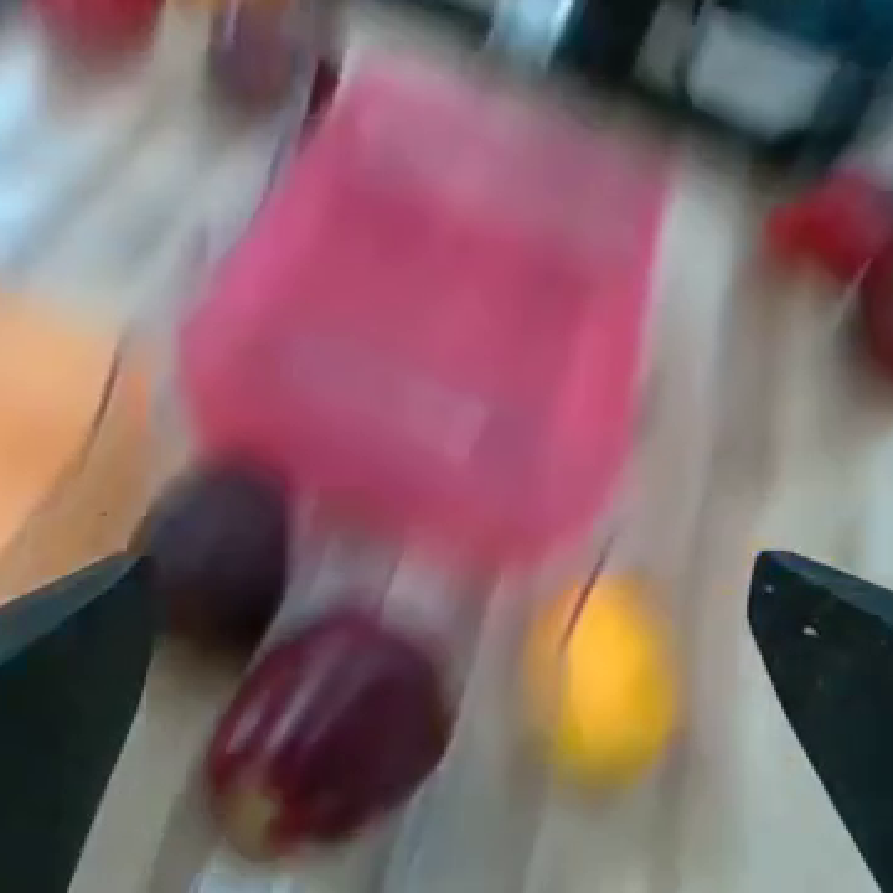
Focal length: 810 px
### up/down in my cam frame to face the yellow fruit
Down.

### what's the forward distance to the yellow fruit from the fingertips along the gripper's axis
15.3cm.

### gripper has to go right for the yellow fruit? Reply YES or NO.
YES.

